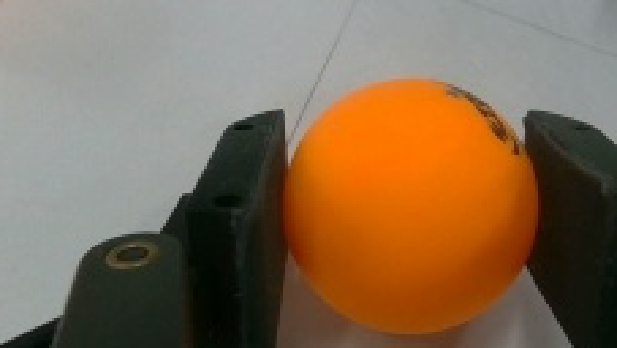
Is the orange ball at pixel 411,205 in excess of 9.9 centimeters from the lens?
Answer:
no
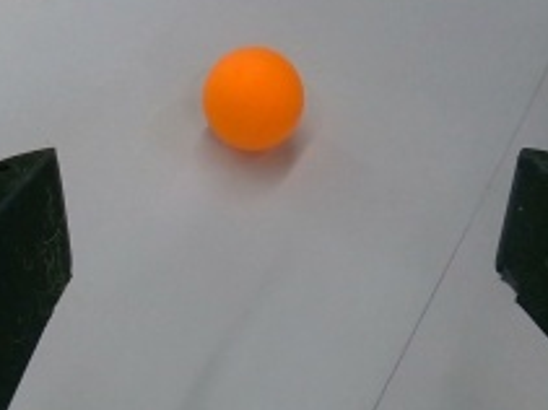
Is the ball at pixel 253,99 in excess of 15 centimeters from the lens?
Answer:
yes
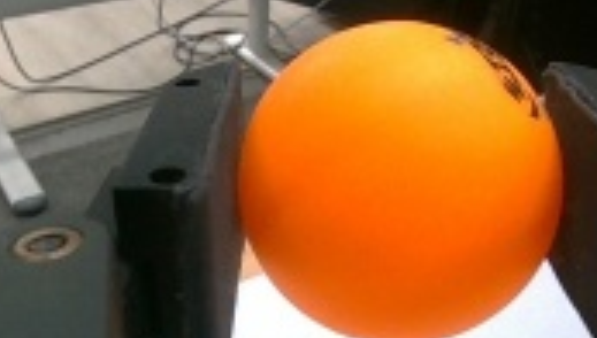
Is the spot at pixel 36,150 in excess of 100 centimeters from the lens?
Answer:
yes
